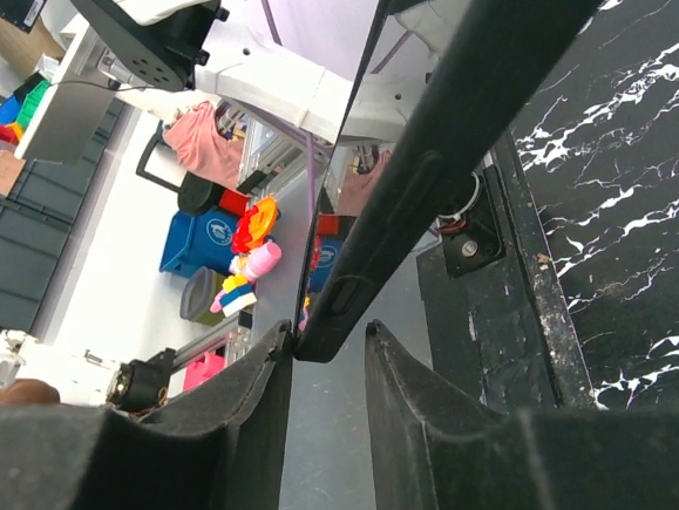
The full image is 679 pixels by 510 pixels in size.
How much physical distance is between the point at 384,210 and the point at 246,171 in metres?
1.04

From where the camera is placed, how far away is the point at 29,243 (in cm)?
202.2

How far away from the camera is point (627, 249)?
1.278 ft

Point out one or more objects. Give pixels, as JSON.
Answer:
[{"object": "phone", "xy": [347, 205]}]

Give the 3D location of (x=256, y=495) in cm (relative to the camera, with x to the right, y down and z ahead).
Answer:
(-1.4, 4.0, 7.4)

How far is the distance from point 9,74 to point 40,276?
1.39m

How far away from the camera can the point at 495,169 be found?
54.4 centimetres

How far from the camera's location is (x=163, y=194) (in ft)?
8.77

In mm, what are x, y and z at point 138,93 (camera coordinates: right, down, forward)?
(-570, -460, 1303)

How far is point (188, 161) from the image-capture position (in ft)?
4.57

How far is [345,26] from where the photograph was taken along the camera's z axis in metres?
0.69

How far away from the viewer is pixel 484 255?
1.638ft

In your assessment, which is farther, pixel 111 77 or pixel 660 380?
pixel 111 77

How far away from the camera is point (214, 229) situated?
7.643ft

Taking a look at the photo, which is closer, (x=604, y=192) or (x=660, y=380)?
(x=660, y=380)

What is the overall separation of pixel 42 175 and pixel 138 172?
70.5cm

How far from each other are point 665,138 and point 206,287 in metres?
2.08

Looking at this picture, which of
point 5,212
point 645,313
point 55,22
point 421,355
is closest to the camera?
point 645,313
